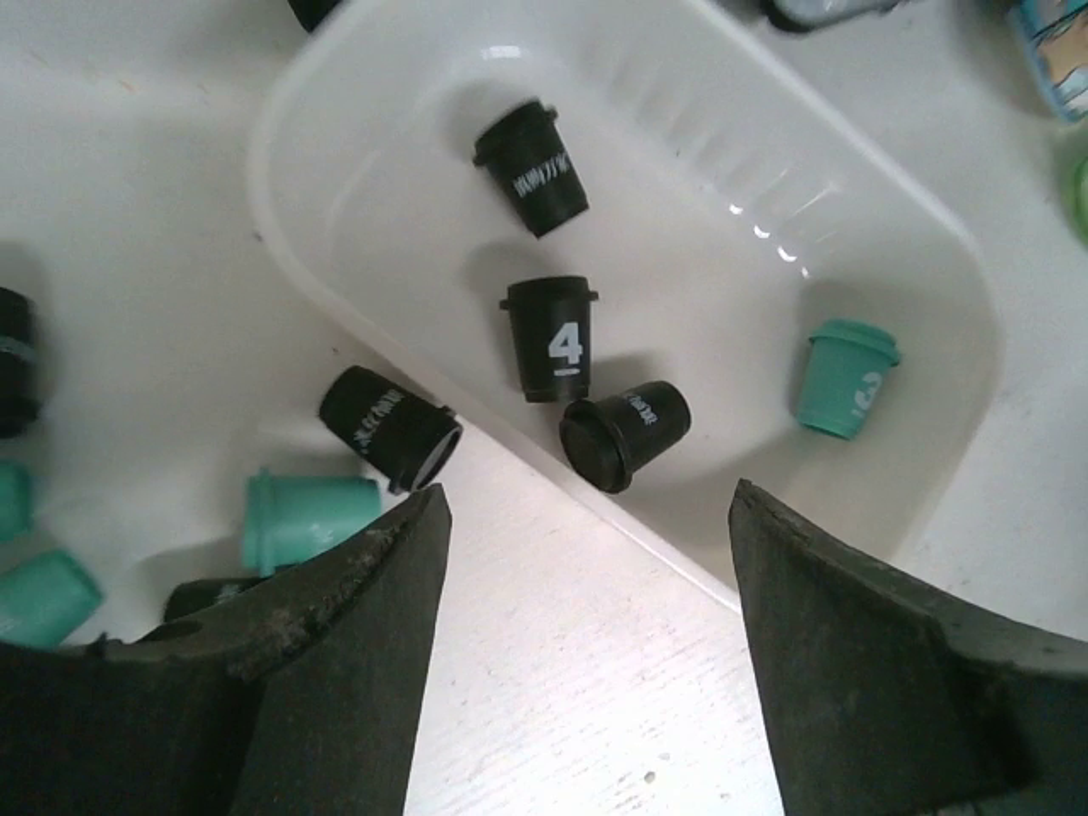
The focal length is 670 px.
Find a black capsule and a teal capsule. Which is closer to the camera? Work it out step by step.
Black capsule: at (391, 425), depth ≈ 21.9 cm
Teal capsule: at (845, 378), depth ≈ 26.2 cm
Depths: 21.9 < 26.2
Closer to the camera: black capsule
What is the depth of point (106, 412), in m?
0.23
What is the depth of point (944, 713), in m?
0.06
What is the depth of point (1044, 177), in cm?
33.3
